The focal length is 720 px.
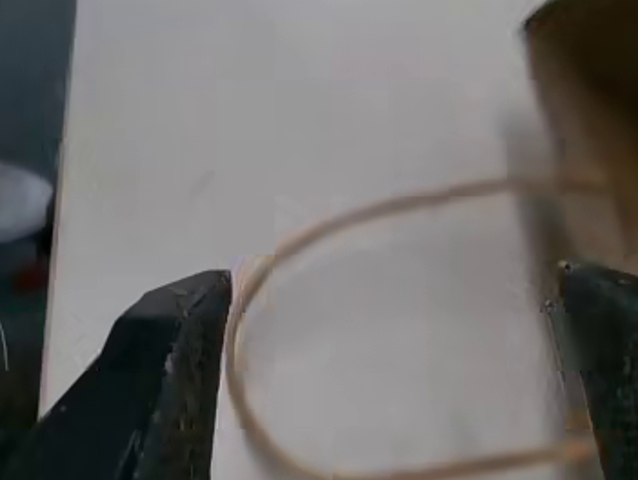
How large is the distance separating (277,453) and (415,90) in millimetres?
150

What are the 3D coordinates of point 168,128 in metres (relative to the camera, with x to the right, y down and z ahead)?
(-0.055, -0.041, 0.261)

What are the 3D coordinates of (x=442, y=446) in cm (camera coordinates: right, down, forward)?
(3.6, 6.0, 20.8)

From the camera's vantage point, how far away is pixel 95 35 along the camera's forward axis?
0.930 ft

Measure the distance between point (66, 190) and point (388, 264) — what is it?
11.1 cm

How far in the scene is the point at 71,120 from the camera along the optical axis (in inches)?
10.24

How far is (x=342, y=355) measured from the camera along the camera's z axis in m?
0.219

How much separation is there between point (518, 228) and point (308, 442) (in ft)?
0.343

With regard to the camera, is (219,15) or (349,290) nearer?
(349,290)

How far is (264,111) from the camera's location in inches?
10.55

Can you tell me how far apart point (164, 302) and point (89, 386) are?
0.018 m

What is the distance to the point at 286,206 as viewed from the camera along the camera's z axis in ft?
0.807

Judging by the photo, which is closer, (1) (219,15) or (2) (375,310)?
(2) (375,310)

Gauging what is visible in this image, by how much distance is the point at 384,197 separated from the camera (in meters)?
0.251

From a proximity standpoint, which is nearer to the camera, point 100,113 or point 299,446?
point 299,446

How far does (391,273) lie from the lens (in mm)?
235

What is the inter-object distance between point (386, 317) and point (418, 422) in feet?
0.112

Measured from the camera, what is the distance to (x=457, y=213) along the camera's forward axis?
24.9 cm

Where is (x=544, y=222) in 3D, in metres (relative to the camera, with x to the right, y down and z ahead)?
(0.079, -0.006, 0.250)

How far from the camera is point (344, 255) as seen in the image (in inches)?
9.33

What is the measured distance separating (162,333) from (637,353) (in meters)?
0.053
